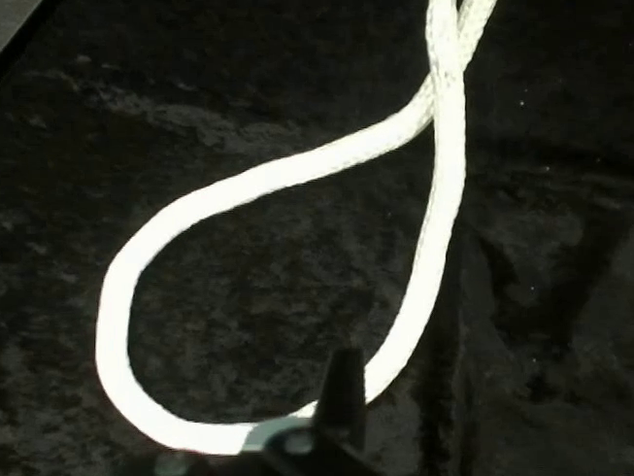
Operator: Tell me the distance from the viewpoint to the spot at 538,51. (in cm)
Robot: 31.8 cm
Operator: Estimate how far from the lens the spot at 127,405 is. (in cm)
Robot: 35.2 cm
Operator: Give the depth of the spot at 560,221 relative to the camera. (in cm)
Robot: 30.8 cm
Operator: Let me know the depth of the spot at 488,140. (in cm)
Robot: 32.0 cm
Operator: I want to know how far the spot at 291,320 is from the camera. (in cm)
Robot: 34.0 cm
